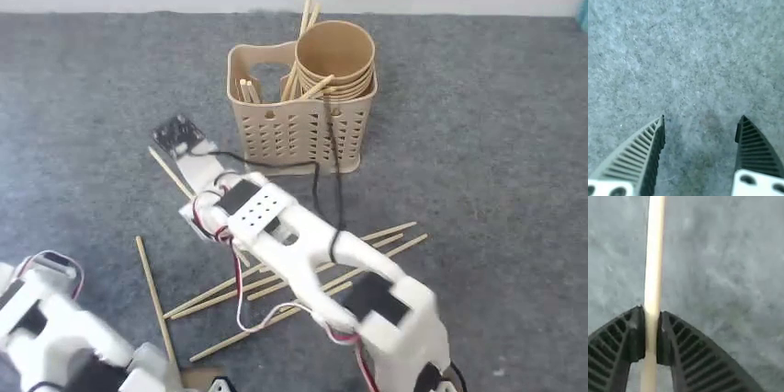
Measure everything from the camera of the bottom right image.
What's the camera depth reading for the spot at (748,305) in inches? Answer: 5.9
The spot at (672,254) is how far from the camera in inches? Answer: 5.8
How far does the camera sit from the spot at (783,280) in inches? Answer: 5.8
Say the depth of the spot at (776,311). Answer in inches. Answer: 5.9
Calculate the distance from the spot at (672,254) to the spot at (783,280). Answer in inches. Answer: 1.9
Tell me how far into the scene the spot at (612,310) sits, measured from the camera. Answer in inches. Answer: 5.9
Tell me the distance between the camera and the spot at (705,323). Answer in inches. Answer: 5.9
